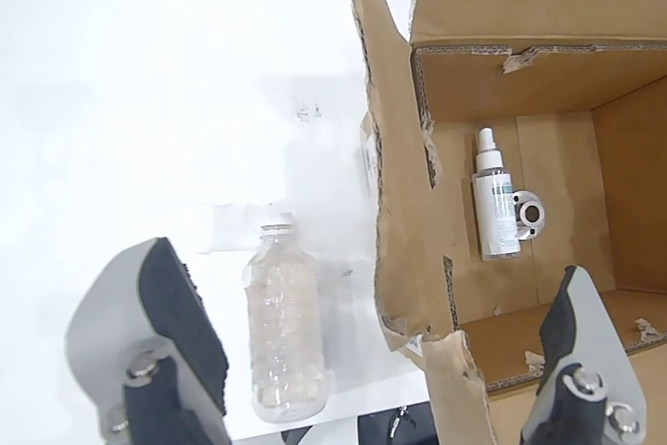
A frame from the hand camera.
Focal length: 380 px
Looking at the plastic bottle @ <286, 351>, how wide is it? Answer: Approx. 6.3 centimeters
real length of the plastic bottle @ <286, 351>? Answer: Approx. 18.2 centimeters
